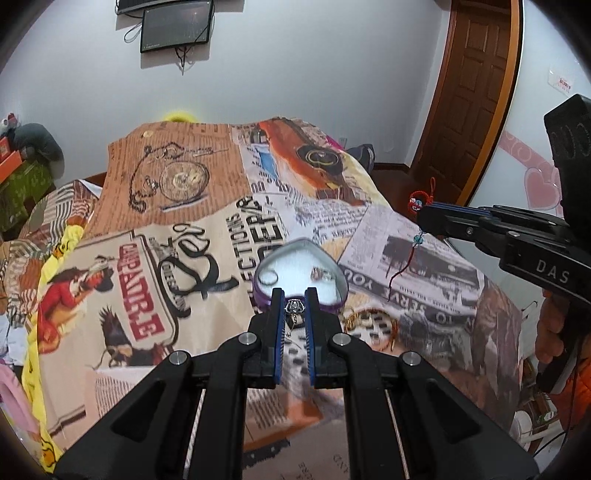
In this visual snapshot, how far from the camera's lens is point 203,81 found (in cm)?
100.9

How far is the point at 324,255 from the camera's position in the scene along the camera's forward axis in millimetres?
265

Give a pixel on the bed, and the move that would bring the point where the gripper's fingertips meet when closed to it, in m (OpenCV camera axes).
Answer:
(148, 288), offset (-0.178, 0.026, 0.096)

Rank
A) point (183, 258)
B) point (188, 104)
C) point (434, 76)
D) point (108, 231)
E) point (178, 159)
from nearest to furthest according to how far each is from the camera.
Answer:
point (183, 258), point (108, 231), point (178, 159), point (188, 104), point (434, 76)

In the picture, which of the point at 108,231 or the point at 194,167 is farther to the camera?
the point at 194,167

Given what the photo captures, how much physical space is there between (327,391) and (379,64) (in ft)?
6.244

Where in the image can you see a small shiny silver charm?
(296, 307)

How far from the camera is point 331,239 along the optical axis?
33.0 centimetres

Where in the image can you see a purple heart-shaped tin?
(332, 307)

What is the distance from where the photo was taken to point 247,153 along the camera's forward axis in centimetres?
58.1

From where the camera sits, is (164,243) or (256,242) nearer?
(256,242)

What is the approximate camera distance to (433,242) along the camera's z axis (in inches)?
13.26

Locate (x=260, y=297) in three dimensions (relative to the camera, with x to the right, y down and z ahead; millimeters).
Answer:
(-36, 59, 220)

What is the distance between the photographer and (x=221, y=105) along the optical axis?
116.2cm

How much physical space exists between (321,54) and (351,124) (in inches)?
24.31

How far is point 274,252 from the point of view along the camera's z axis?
0.261 meters

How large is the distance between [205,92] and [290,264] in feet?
4.307

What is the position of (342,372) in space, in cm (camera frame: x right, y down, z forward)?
(1.6, 4.5, 6.6)

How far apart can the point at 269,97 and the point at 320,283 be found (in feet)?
4.539

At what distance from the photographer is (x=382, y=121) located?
1.642 metres
